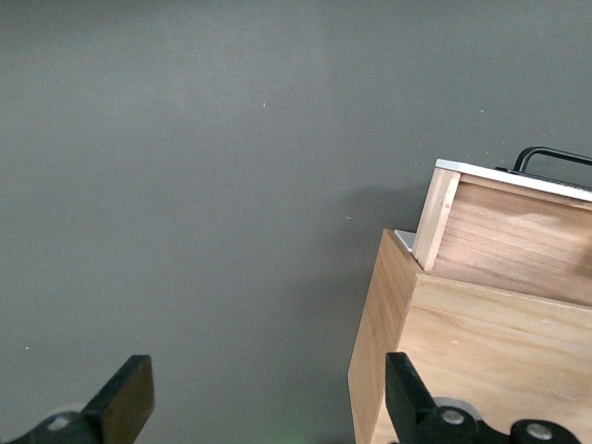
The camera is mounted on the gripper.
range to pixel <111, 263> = 64 cm
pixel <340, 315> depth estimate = 64 cm
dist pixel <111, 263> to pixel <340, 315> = 38 cm
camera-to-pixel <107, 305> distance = 65 cm
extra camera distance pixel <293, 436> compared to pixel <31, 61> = 12 cm
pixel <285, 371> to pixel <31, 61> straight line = 61 cm
